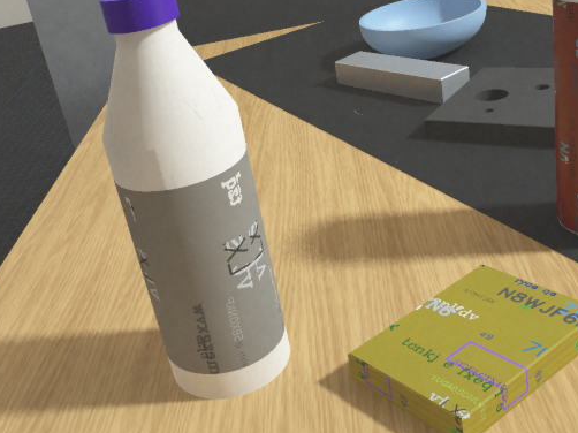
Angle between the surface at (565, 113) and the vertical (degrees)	0°
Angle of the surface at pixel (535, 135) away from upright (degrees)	0°
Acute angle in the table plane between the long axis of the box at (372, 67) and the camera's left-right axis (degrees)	51°
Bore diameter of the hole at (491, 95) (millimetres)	24 millimetres
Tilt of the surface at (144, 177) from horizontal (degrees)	90°
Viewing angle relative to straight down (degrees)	63°
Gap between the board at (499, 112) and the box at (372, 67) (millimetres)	5 millimetres
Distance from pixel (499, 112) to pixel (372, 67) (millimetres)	155 millimetres
